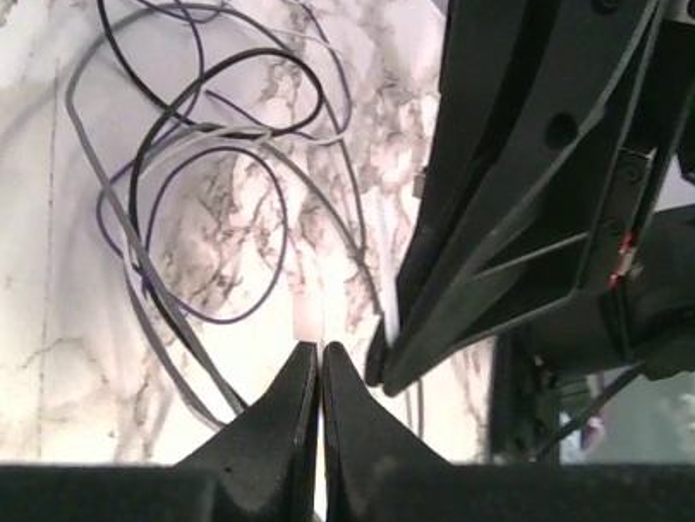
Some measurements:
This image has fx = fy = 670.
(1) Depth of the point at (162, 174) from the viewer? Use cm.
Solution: 27
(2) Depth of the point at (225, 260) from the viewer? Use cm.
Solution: 28
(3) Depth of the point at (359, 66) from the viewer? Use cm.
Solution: 43
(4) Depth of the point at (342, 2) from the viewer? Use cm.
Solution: 44
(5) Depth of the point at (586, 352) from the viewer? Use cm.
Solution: 43
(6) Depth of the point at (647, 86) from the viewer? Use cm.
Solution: 20
